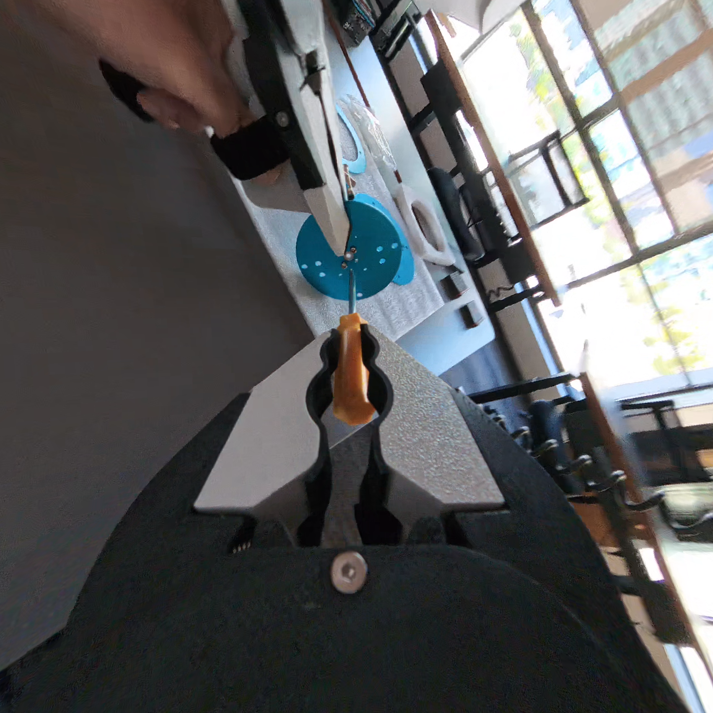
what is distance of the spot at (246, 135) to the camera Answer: 157 mm
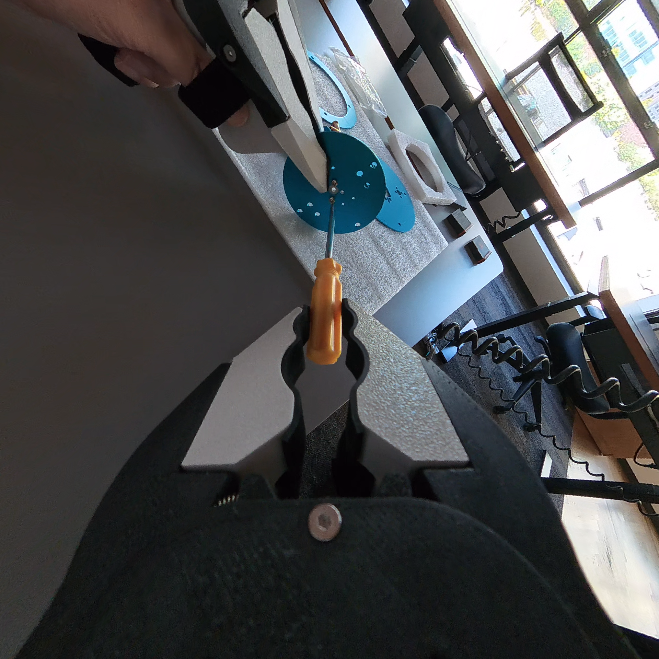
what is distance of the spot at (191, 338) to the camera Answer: 157 mm
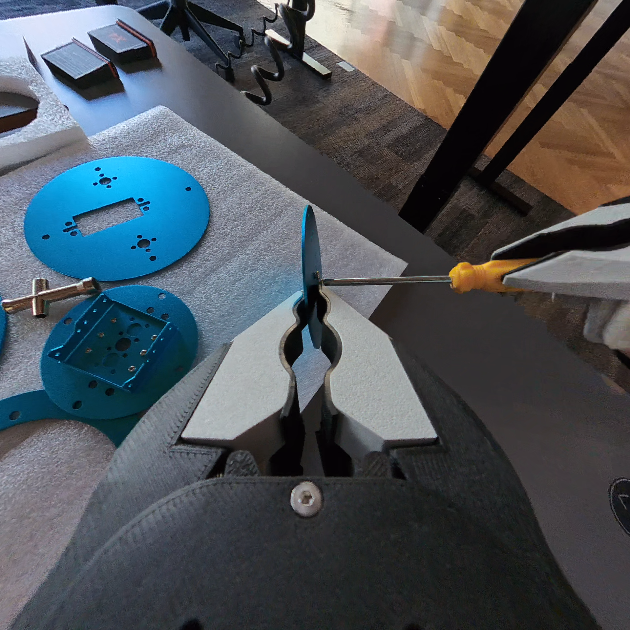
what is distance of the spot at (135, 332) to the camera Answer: 158 mm
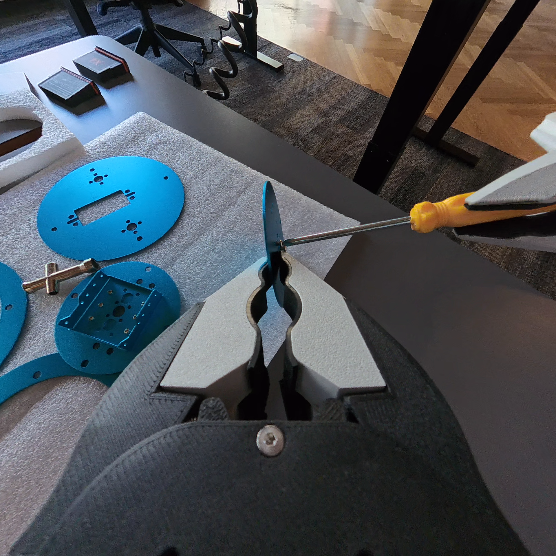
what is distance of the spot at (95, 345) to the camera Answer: 153 mm
